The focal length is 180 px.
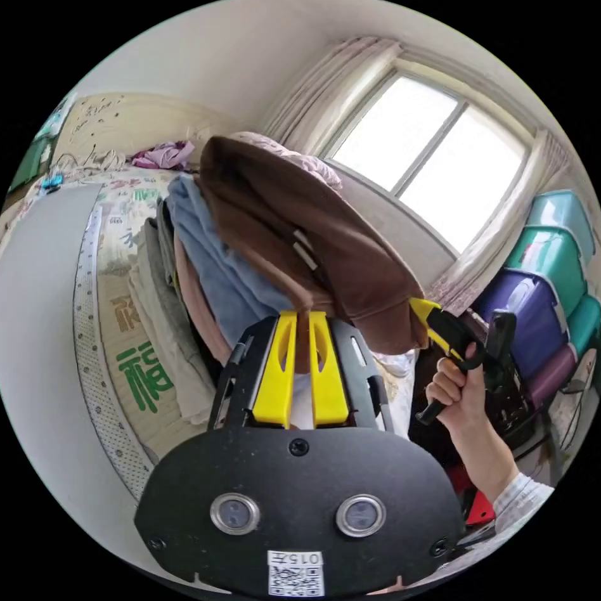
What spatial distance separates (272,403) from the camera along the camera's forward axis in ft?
0.207

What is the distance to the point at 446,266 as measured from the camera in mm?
1061

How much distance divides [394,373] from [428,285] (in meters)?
0.992

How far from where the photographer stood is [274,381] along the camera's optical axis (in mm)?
73

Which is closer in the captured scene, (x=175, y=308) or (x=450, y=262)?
(x=175, y=308)

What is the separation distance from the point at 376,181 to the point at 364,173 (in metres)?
0.161

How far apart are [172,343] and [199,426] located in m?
0.120

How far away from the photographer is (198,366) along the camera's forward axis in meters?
0.204

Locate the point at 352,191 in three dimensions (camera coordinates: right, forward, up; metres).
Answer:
(0.441, 1.335, 0.947)

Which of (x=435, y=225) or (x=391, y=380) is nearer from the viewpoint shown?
(x=391, y=380)

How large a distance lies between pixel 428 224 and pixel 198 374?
1624 mm

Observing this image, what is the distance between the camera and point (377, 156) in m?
1.302

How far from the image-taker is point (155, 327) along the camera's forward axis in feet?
0.706

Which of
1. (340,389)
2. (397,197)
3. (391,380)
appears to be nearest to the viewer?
(340,389)

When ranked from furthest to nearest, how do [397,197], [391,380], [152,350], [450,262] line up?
1. [397,197]
2. [450,262]
3. [391,380]
4. [152,350]

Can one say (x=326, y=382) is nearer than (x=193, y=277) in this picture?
Yes

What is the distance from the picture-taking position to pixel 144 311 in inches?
8.96

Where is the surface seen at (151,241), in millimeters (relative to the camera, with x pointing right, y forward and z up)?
(-275, 249, 110)

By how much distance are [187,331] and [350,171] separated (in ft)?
5.964

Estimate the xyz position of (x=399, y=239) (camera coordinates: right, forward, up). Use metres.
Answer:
(0.778, 1.238, 0.485)

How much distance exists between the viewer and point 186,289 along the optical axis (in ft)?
0.686

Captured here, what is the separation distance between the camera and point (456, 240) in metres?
1.086

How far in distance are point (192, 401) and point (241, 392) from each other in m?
0.186
